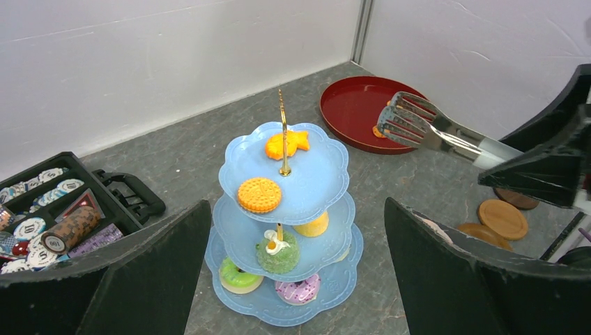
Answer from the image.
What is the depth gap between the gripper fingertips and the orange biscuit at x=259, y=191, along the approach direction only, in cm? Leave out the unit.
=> 11.0
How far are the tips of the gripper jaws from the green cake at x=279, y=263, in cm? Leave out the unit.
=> 24.5
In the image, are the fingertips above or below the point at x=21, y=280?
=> above
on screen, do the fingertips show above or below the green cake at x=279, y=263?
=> above
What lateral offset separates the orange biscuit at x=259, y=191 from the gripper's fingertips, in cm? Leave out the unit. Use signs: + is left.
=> +4.2
